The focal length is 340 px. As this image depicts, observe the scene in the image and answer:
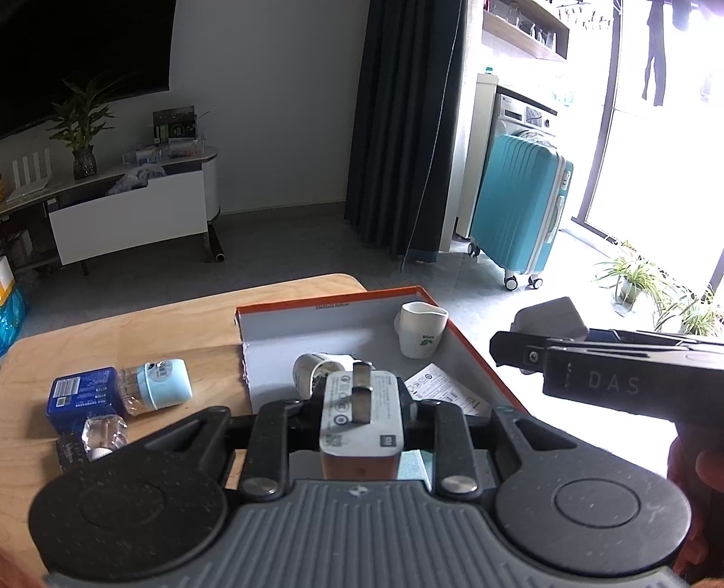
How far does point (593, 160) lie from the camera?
6.337 feet

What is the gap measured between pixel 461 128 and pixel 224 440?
137.5 centimetres

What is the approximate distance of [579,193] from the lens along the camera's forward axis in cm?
212.2

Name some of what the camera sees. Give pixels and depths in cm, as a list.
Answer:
- plug (361, 414): 9.7 cm

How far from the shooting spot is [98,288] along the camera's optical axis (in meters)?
1.041

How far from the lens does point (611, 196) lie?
1897 millimetres

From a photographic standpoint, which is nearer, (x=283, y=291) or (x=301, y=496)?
(x=301, y=496)

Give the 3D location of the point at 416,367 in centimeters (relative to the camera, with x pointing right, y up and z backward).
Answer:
(6.0, -6.3, -36.4)

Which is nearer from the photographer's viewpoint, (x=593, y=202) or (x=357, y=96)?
(x=357, y=96)

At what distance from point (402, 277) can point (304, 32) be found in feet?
3.953

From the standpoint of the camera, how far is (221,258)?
1.278 m

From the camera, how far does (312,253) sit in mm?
1400

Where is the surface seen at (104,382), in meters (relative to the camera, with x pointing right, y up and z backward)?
(-0.251, -0.071, -0.253)

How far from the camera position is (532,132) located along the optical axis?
144.2 cm

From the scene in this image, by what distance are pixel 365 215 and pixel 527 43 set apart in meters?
1.871

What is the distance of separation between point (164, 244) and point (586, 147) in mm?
2864

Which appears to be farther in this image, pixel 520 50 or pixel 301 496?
pixel 520 50

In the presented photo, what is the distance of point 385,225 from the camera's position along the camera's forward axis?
1389mm
